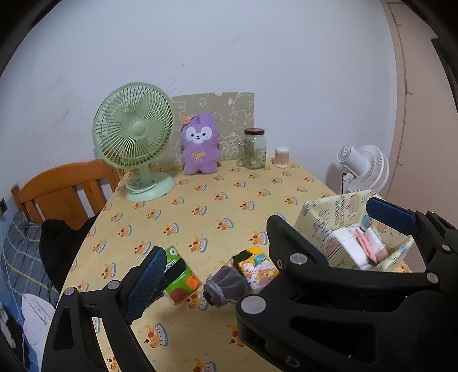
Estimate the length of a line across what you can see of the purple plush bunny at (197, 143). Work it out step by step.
True span: about 12.5 cm
Edge pixels: (181, 144), (217, 142)
Span in pixels = sqrt((217 - 181)^2 + (144 - 142)^2) = 36 px
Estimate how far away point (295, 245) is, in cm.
8.0
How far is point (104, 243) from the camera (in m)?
0.316
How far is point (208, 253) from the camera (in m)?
0.306
